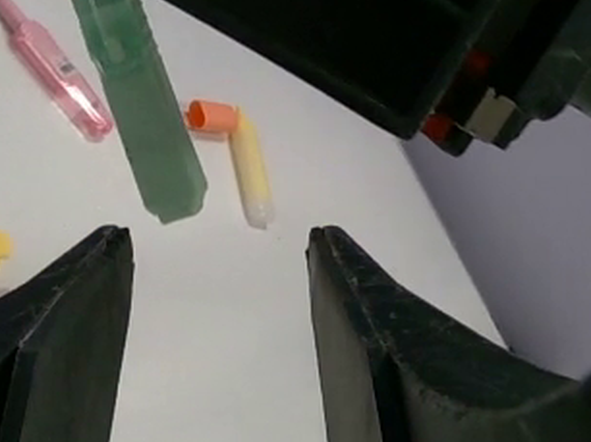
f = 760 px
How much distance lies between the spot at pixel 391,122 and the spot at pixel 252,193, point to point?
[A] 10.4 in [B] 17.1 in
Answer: B
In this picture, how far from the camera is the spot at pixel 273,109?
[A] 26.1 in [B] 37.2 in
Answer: A
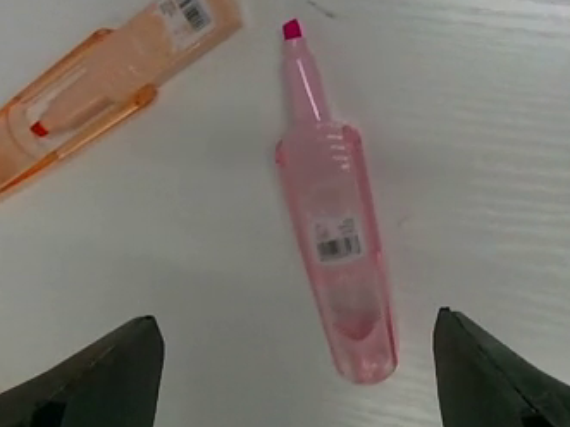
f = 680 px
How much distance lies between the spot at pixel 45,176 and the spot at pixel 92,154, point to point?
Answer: 0.8 in.
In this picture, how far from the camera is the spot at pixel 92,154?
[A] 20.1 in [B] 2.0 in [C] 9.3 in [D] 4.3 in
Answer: C
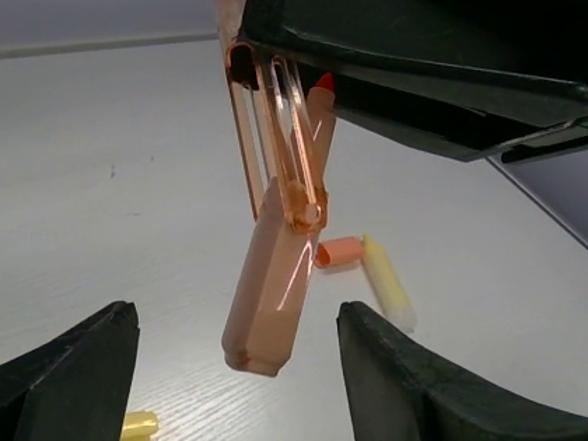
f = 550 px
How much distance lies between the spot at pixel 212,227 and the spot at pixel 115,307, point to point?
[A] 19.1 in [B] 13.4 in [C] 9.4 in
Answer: B
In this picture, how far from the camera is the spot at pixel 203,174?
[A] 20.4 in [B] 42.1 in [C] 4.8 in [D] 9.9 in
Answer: A
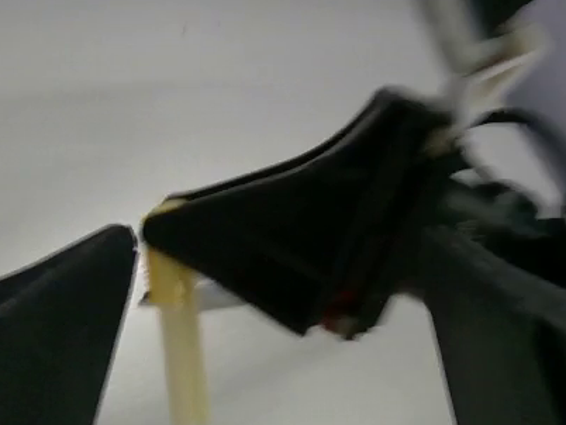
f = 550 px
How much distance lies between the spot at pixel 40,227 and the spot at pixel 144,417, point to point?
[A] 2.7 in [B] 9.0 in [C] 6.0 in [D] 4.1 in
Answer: C
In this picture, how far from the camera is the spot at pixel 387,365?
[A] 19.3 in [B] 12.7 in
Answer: A
